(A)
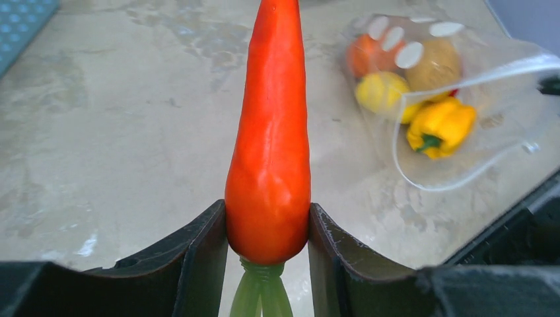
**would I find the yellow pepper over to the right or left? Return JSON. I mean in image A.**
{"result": "right"}

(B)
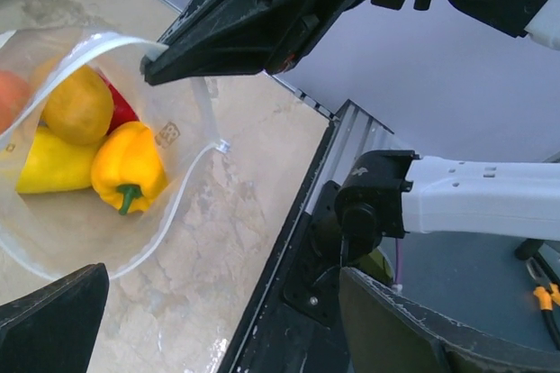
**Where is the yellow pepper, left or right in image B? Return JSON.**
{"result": "left"}

